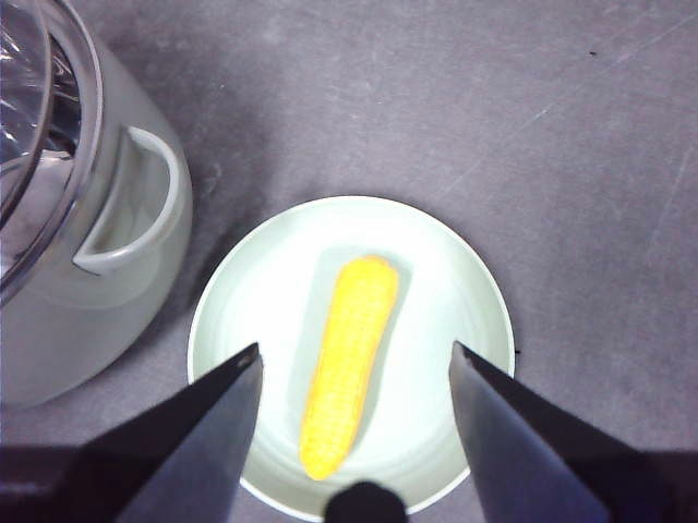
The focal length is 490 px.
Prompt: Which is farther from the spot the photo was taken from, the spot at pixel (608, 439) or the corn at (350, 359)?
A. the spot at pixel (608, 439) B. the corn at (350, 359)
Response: B.

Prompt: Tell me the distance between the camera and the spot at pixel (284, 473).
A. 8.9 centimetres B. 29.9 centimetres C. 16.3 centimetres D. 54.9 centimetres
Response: B.

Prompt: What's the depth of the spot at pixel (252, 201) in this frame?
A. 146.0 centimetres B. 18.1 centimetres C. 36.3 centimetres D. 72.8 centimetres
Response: C.

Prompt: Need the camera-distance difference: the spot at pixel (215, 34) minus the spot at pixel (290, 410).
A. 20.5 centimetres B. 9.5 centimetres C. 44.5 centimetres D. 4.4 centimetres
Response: B.

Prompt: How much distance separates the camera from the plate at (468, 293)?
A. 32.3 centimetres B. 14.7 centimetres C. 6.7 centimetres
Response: A.

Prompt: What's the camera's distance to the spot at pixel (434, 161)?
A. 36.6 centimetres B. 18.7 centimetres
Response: A.

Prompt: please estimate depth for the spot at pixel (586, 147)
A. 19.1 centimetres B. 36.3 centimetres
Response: B.

